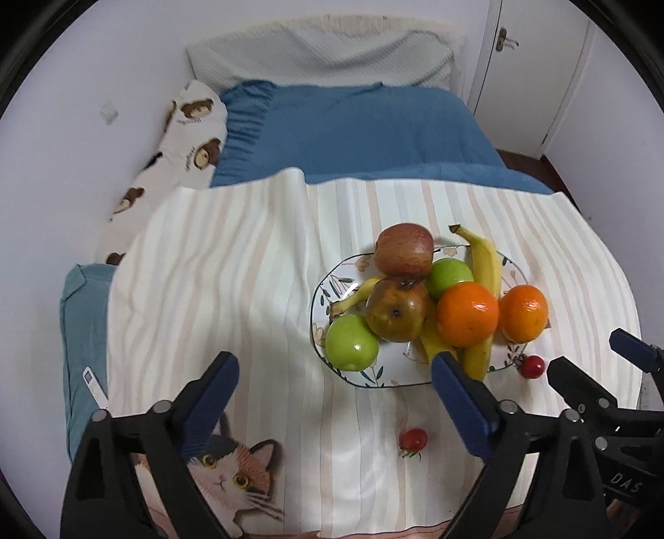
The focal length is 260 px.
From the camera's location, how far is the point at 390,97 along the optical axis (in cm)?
98.2

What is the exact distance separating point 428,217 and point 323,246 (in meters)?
0.146

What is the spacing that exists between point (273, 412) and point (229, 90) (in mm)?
1527

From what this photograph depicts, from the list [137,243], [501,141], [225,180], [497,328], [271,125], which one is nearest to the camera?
[497,328]

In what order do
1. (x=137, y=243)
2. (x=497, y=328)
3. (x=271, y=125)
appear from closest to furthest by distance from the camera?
1. (x=497, y=328)
2. (x=137, y=243)
3. (x=271, y=125)

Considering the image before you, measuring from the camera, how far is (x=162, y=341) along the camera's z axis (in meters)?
0.257

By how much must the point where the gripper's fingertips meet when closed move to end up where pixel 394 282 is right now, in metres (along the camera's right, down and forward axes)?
(0.053, -0.033, 0.089)

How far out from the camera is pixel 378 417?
0.757 ft

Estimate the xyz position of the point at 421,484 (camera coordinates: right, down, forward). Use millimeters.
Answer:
(92, 212, 191)

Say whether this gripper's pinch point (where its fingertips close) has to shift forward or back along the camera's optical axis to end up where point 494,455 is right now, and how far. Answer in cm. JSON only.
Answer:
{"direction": "back", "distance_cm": 8.7}

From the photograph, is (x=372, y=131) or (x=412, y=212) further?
(x=372, y=131)

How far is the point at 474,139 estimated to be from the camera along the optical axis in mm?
836

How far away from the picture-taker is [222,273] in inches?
11.05

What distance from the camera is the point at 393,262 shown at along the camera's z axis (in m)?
0.241

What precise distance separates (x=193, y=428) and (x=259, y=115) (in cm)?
124.3

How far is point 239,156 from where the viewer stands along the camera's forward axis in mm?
853

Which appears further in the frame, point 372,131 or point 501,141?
point 501,141

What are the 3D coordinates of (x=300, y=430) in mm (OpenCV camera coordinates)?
(-33, 147, 217)

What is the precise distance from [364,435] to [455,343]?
0.126 metres

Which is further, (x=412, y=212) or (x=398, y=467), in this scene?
(x=412, y=212)

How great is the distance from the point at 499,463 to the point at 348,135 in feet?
3.347

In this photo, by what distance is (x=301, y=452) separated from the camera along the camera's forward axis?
207 mm

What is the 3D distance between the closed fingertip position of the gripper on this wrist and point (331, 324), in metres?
0.125

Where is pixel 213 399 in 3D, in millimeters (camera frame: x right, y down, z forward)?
(-44, 43, 78)

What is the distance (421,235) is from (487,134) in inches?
73.10

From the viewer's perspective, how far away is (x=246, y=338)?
0.256 m

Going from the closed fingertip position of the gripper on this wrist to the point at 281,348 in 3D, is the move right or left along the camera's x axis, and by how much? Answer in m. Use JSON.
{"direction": "left", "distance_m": 0.052}
